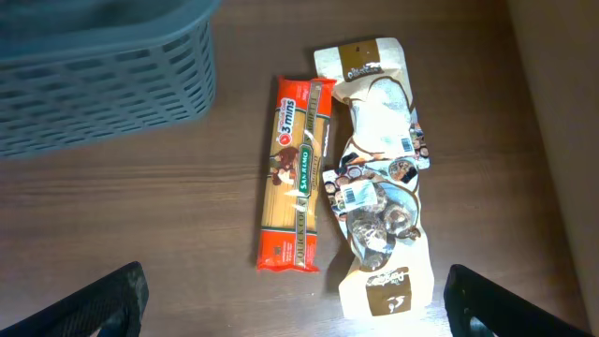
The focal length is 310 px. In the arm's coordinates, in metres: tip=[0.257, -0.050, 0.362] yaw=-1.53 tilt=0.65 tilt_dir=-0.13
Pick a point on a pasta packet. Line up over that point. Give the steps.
Pasta packet: pixel (295, 178)
Where the gripper would land: (267, 242)
Gap right in the image ≈ 0.039 m
Gap up in the image ≈ 0.091 m
Image right, in the arm's axes = (cos(yaw), sin(yaw)) = (cos(-1.53), sin(-1.53)) = (0.041, -0.999)
Image up, in the arm's axes = (-sin(yaw), cos(yaw)) = (0.999, 0.041)
Move = gap right × image right + gap up × image up = 0.039 × (0.041, -0.999) + 0.091 × (0.999, 0.041) = (0.093, -0.035) m
Goal = tip + move = (0.257, -0.050) + (0.093, -0.035) = (0.350, -0.085) m
Distance to move = √(0.093² + (-0.035)²) = 0.099 m
Already lined up (within 0.02 m)? 0.099 ≥ 0.02, so no
